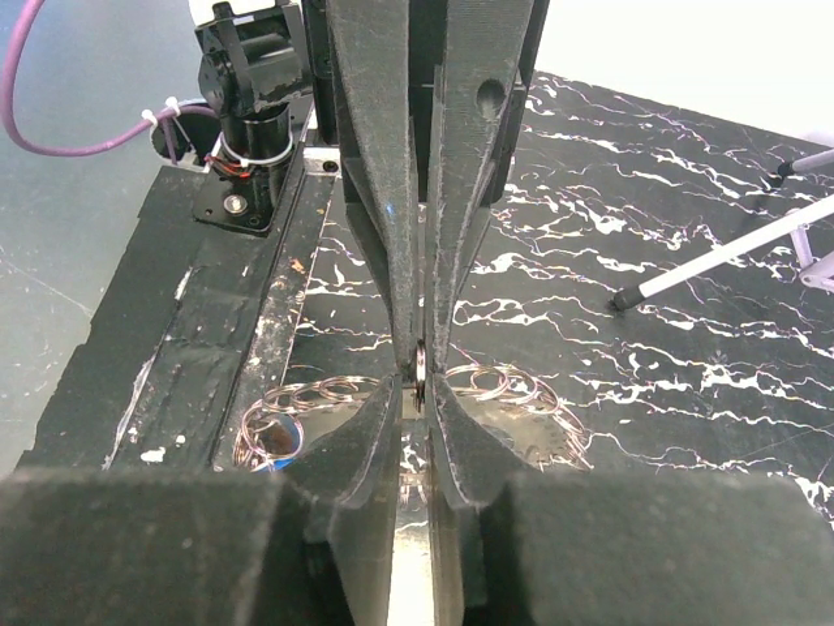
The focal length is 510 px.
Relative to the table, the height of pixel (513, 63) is 31 centimeters.
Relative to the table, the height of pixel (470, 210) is 28 centimeters.
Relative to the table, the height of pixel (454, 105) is 30 centimeters.
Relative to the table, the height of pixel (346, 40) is 31 centimeters.
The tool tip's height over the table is 25 centimeters.
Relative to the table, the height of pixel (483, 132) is 30 centimeters.
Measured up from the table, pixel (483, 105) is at 30 centimeters.
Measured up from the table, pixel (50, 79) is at 0 centimeters.
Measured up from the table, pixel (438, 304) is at 27 centimeters.
